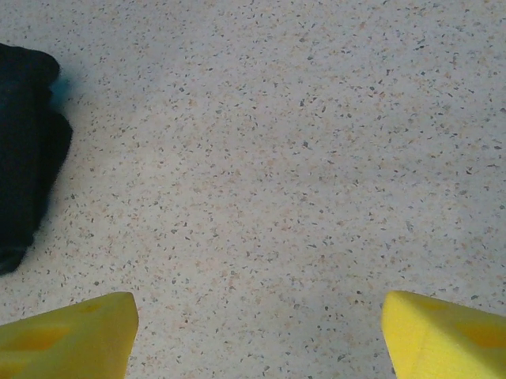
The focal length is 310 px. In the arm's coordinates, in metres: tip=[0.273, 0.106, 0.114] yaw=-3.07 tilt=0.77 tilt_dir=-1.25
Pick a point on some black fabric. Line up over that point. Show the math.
Black fabric: at (35, 133)
Going straight down, the gripper lands at: (297, 293)
Gap right in the image ≈ -0.200 m
Gap up in the image ≈ 0.123 m
Image right, in the arm's axes = (cos(yaw), sin(yaw)) = (cos(-3.07), sin(-3.07)) = (-0.997, -0.072)
Image up, in the arm's axes = (-sin(yaw), cos(yaw)) = (0.072, -0.997)
Move = gap right × image right + gap up × image up = -0.200 × (-0.997, -0.072) + 0.123 × (0.072, -0.997) = (0.208, -0.108) m
New position = tip + move = (0.273, 0.106) + (0.208, -0.108) = (0.481, -0.002) m
Distance to move = √(0.208² + (-0.108)²) = 0.234 m
Lined up before moving (within 0.02 m)? 0.234 ≥ 0.02, so no
